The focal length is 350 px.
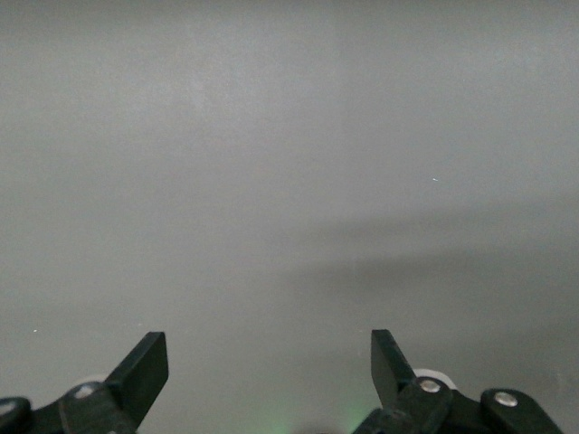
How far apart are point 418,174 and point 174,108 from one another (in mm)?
391

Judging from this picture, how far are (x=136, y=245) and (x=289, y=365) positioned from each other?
339mm

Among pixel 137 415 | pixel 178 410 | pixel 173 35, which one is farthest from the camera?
pixel 178 410

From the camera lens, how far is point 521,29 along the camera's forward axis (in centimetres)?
50.2

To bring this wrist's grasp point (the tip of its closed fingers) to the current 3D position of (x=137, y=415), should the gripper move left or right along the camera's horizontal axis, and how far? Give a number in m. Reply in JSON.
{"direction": "left", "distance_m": 0.043}

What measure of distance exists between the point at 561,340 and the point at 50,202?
0.900 m

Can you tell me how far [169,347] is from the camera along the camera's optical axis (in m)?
0.621

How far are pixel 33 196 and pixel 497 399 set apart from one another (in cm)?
67.1

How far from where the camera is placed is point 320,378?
63.1 centimetres

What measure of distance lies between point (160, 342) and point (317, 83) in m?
0.463

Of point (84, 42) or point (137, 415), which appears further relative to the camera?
point (84, 42)

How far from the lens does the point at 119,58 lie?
0.516 m

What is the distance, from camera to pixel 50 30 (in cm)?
50.8

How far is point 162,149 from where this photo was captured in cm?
54.5

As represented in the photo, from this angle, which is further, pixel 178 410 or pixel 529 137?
pixel 178 410

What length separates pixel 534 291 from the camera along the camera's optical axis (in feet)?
1.939

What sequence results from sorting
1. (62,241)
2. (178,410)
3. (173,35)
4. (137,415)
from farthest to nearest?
(178,410)
(62,241)
(173,35)
(137,415)

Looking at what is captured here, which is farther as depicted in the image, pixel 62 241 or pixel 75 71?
pixel 62 241

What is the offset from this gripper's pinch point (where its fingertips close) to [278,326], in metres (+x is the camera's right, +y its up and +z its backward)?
(-0.014, -0.122, -0.445)

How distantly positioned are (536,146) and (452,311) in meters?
0.297

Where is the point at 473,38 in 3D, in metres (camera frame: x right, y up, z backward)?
(0.264, 0.266, -0.505)

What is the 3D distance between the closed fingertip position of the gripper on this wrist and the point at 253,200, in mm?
411

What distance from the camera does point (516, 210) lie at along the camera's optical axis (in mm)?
561

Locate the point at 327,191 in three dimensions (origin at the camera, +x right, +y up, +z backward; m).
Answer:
(0.055, 0.047, -0.556)

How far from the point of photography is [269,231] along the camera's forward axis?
57.2 centimetres

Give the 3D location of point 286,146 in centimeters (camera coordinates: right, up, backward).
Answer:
(-0.9, 11.4, -54.2)

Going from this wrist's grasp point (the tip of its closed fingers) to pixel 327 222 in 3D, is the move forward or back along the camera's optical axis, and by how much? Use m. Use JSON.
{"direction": "forward", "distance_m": 0.404}
